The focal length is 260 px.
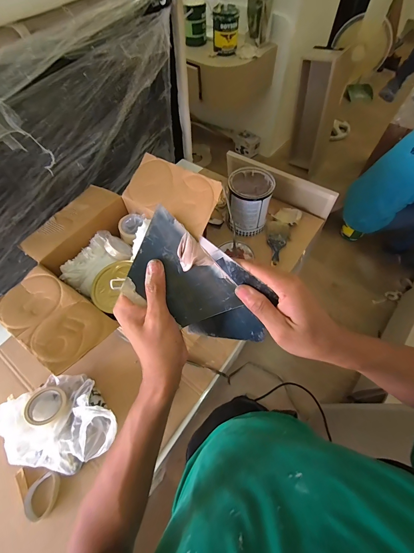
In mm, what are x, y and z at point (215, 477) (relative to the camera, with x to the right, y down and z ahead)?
(11, 280, 358)

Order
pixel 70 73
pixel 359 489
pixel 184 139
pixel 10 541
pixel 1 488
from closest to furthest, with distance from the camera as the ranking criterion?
pixel 359 489
pixel 10 541
pixel 1 488
pixel 70 73
pixel 184 139

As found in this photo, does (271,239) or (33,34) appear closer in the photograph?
(33,34)

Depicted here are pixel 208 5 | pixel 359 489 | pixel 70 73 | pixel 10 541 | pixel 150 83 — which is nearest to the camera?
pixel 359 489

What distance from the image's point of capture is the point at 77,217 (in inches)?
33.62

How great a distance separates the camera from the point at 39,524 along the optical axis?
605 mm

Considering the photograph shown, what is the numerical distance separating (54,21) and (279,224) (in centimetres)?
90.1

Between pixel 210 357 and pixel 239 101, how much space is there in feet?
7.445

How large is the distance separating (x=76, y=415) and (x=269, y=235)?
33.70 inches

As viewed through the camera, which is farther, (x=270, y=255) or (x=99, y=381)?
(x=270, y=255)

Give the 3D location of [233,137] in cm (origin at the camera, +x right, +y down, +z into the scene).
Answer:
(25.7, -134.1, 248.8)

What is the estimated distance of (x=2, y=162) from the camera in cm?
73.2

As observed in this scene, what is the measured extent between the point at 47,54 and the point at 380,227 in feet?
6.237

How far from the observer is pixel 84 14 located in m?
0.689

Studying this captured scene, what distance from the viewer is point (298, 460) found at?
30.3cm

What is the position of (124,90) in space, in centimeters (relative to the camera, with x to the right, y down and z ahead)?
(-27.6, -62.0, 85.9)

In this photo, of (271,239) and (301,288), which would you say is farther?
(271,239)

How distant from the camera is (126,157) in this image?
1027 millimetres

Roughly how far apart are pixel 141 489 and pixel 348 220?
200.5 cm

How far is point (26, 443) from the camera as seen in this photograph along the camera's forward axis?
0.665 metres

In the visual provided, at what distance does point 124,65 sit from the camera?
811 millimetres

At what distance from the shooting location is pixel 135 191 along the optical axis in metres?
0.872

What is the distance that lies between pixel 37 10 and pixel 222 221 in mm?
775
